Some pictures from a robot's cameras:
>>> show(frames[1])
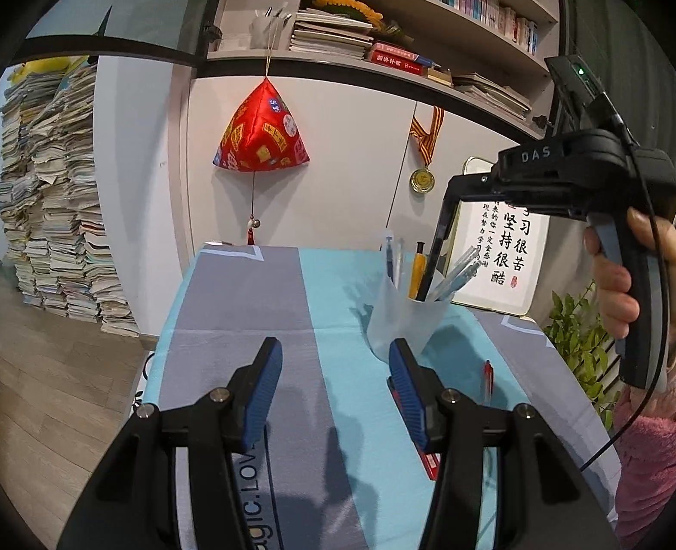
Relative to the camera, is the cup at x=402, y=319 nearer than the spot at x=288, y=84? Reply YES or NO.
YES
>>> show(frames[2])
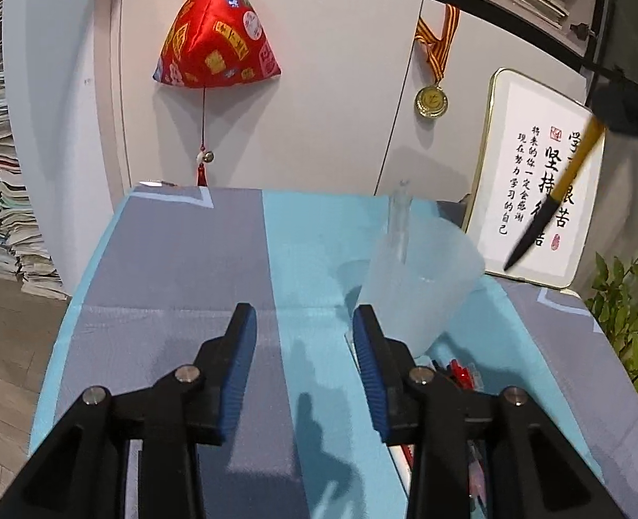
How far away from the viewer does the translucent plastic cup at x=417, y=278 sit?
approximately 0.181 metres
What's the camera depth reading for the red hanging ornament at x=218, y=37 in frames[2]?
approximately 0.307 metres
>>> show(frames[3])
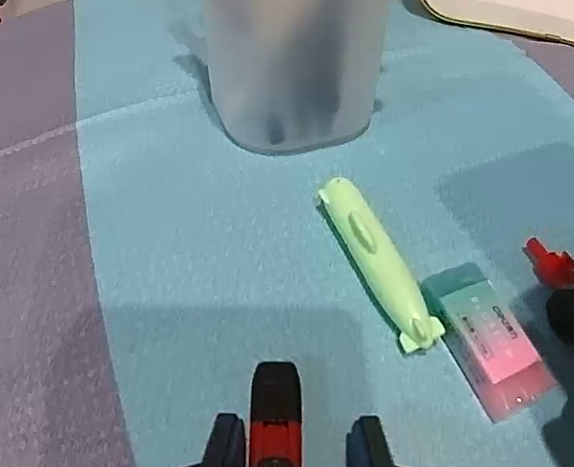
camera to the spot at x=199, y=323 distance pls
approximately 0.144 metres
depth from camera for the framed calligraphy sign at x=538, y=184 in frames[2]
approximately 0.308 metres
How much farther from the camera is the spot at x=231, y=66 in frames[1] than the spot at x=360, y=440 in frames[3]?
0.310 metres
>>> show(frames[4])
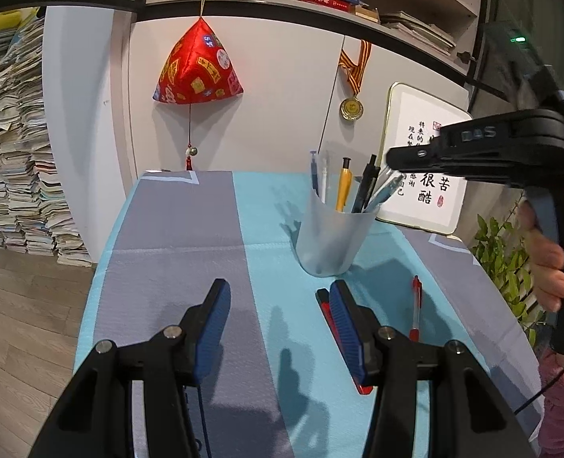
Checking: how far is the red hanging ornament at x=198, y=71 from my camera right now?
approximately 0.347 metres
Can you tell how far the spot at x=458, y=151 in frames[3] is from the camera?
approximately 0.199 metres
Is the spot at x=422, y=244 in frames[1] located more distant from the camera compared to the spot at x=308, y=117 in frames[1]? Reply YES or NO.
NO
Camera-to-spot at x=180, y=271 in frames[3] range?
approximately 0.157 metres
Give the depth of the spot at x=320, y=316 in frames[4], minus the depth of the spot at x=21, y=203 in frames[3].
0.059 metres
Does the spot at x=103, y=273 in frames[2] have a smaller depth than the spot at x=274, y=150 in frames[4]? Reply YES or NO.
YES
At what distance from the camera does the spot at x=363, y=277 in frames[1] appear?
approximately 0.416 metres
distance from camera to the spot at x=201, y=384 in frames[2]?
approximately 0.076 metres
